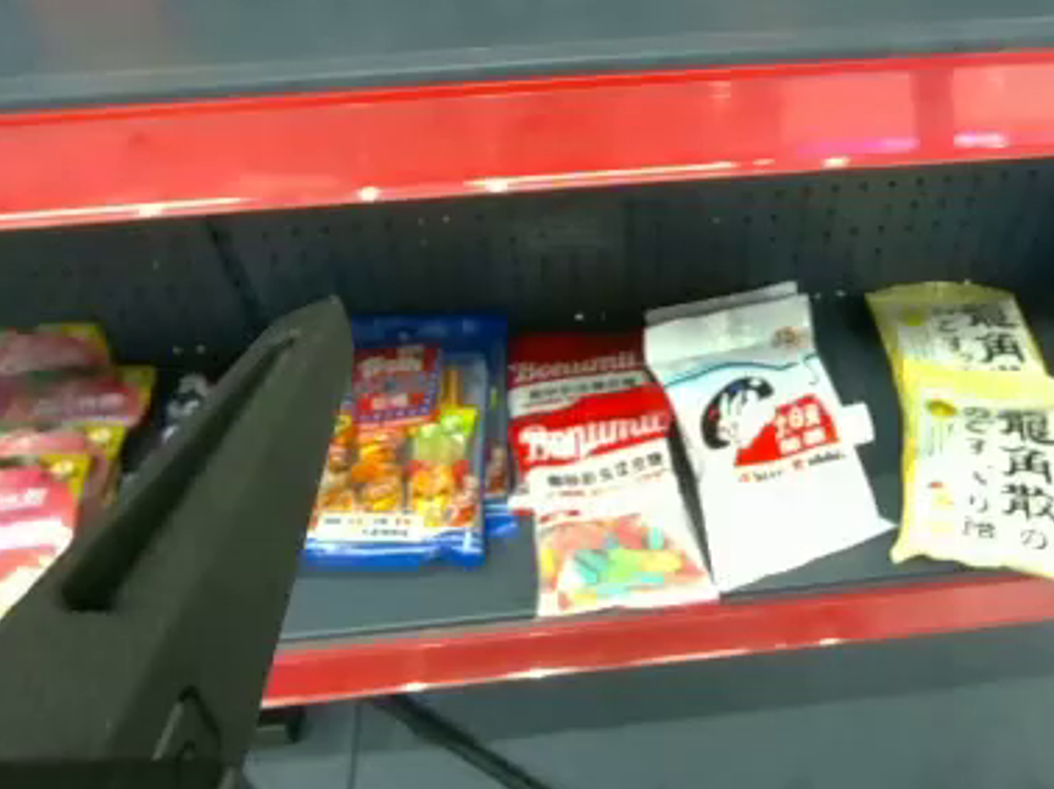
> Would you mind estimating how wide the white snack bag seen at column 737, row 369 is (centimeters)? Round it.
12 centimeters.
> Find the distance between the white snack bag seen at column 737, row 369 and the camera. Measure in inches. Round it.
28 inches.
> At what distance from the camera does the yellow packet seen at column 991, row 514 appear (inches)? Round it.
26 inches.
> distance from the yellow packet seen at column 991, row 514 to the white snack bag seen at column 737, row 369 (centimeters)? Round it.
21 centimeters.
